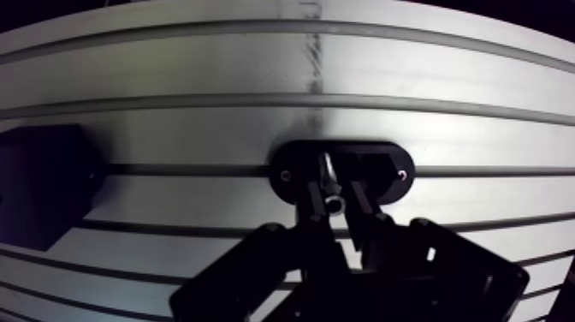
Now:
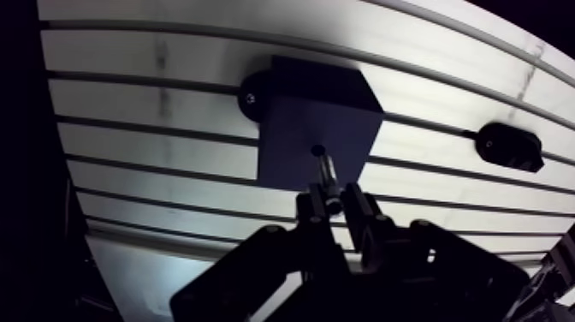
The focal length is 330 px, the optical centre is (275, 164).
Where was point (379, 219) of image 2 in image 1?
on the gripper
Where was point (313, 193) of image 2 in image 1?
on the gripper
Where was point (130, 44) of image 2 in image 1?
out of view
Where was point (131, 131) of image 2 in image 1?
out of view
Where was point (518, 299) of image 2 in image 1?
on the gripper
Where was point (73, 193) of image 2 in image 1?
out of view
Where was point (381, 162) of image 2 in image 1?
[150, 231]
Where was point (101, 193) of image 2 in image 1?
out of view
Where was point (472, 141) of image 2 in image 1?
[266, 180]
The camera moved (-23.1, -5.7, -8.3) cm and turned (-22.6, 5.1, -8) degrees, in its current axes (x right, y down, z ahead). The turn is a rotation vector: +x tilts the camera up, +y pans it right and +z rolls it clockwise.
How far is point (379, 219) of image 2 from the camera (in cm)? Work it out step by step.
In image 1: it moves with the camera, so can't triangulate
Estimated depth: about 13.4 cm
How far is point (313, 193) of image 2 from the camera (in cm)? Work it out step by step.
In image 1: it moves with the camera, so can't triangulate
Estimated depth: about 16.3 cm
